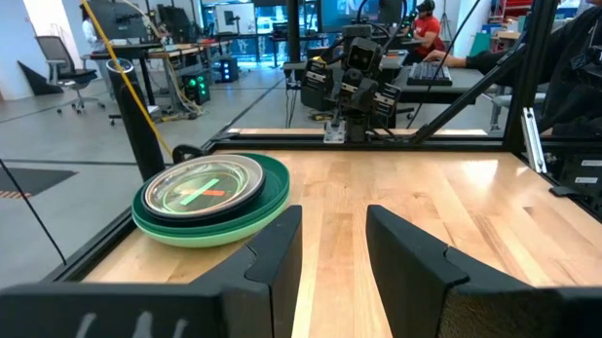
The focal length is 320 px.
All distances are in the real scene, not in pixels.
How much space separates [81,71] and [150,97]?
1.545 metres

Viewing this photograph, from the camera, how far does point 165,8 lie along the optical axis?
13.907 feet

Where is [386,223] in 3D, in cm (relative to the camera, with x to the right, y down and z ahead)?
(2.4, 1.5, 8.9)

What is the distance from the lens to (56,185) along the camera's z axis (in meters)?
2.770

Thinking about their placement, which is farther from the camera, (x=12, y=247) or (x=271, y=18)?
(x=271, y=18)

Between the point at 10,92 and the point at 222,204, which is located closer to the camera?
the point at 222,204

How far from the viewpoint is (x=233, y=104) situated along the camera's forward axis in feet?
16.019

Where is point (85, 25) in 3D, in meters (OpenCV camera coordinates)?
(-3.394, -2.252, 4.959)

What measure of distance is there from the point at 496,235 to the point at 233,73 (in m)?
5.575

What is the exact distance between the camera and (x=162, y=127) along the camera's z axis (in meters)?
4.019

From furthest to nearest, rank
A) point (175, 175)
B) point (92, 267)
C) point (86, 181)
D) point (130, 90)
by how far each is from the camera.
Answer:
point (86, 181)
point (130, 90)
point (175, 175)
point (92, 267)

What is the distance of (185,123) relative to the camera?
4.108m

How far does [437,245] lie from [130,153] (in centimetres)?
381.5

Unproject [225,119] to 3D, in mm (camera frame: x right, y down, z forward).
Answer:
(-991, -652, 4158)

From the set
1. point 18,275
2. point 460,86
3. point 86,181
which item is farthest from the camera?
point 86,181

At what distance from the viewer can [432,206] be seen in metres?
0.546

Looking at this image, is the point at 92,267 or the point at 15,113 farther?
the point at 15,113

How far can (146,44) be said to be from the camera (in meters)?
3.847

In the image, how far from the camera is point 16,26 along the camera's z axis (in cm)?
499.8

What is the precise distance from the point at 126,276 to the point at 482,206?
0.568 meters

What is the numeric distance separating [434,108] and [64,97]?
6452 mm

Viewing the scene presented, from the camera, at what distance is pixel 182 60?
15.478 ft

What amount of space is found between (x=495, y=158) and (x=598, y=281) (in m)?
0.394
